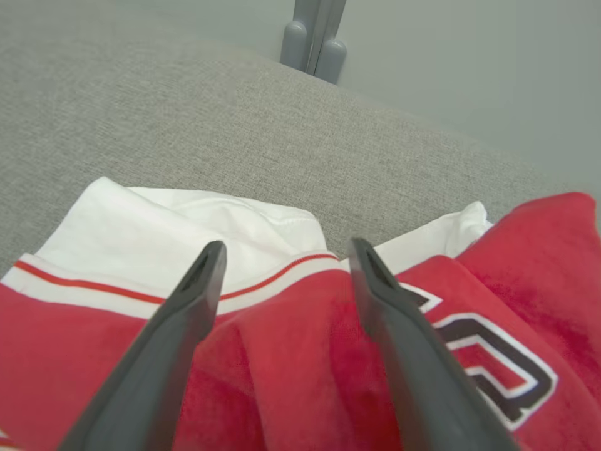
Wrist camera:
[request] What is the distance between the camera and the point at column 535, row 123 in cm? Roughly is fine.
[reply] The point at column 535, row 123 sits about 49 cm away.
[request] Let me know the depth of the point at column 446, row 198. In cm, please. Roughly is fine.
[reply] 24 cm, roughly.
[request] What's the camera's distance to the point at column 526, row 115 in cm? Roughly is fine.
[reply] 49 cm or so.
[request] Is the point at column 172, row 47 nearer than 20 cm to the camera or not? Yes or no?
[reply] No.
[request] Is the point at column 416, row 66 nearer the camera than the point at column 277, row 117 is? Yes or no?
[reply] No.
[request] What's the distance between the point at column 172, row 47 and the point at column 277, row 117 in cm? Roughly is fine.
[reply] 11 cm
